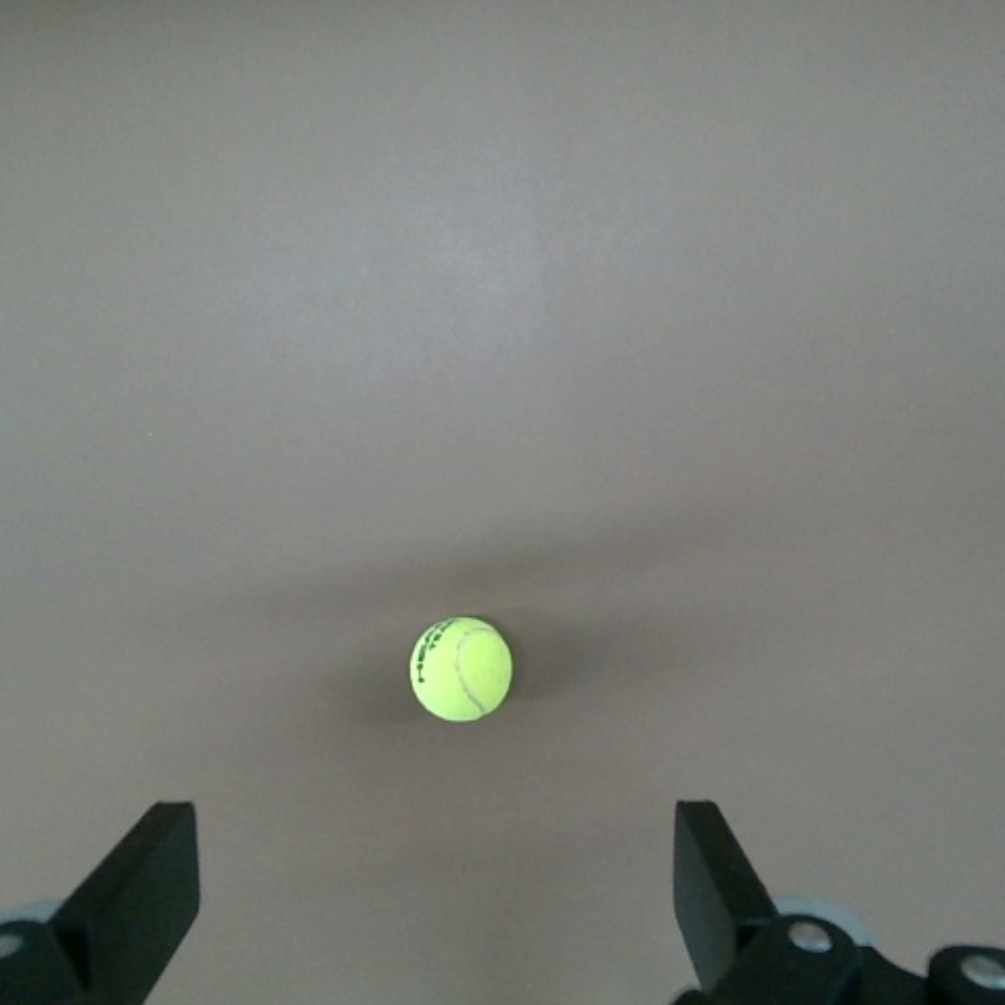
How wide is the tennis ball @ (463, 658) from the gripper's point of view? In cm, please. Tell me briefly.

6.4 cm, roughly.

How far away does the tennis ball @ (463, 658) sit from the point where this was shot? In cm, please. Tell me briefly.

Depth: 50.0 cm.

